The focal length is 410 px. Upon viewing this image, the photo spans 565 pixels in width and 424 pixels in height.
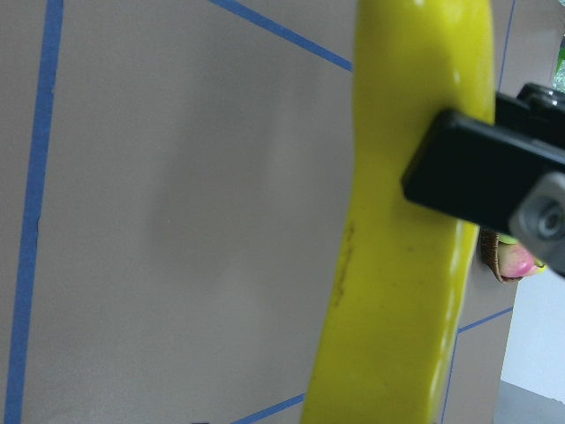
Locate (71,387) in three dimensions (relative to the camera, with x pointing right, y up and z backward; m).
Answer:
(-0.154, -0.127, -0.298)

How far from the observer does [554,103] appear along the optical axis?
13.0 cm

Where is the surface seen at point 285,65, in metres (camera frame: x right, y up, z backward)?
(0.003, 0.144, -0.400)

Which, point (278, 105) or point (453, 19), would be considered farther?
point (278, 105)

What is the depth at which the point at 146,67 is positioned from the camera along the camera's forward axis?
0.991 ft

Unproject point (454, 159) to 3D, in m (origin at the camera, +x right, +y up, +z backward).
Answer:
(0.039, 0.012, -0.092)

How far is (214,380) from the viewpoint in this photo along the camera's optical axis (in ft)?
1.300

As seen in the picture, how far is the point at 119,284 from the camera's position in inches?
12.31

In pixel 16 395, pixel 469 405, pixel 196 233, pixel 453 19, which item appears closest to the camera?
pixel 453 19

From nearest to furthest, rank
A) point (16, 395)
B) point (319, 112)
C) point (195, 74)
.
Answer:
point (16, 395) < point (195, 74) < point (319, 112)

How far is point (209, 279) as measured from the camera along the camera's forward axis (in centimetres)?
37.3

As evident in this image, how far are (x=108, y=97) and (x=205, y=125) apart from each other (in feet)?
0.270

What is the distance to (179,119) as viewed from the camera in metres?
0.328

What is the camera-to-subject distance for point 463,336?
0.887m

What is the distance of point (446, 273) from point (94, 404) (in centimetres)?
30.5

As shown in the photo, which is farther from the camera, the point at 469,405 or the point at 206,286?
the point at 469,405

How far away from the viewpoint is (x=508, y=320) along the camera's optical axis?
1.128m

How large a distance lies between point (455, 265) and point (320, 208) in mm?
361

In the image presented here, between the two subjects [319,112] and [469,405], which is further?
[469,405]

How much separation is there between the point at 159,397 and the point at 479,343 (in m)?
0.861

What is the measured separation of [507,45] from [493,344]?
0.725m

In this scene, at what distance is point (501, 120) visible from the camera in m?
0.132

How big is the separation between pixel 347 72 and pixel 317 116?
2.82 inches
